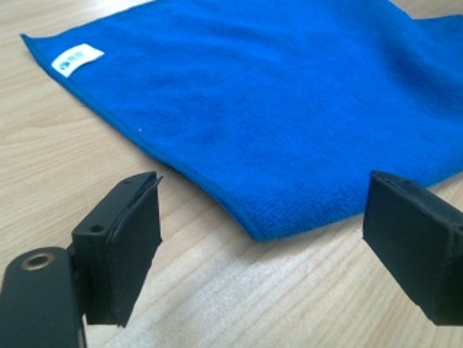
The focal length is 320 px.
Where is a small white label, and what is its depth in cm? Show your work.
Location: (80, 54)
Edges: (57, 69), (92, 48)
Span in pixels = √((92 - 57)² + (69 - 48)²) = 41 px
Actual span ≈ 3.1 cm
Depth = focal length × actual span / span in pixels = 320 × 3.1 / 41 = 24.2 cm
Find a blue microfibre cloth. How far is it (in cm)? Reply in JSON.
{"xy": [282, 96], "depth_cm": 21.3}
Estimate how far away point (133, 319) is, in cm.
12.8
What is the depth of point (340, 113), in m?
0.205
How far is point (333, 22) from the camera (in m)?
0.280
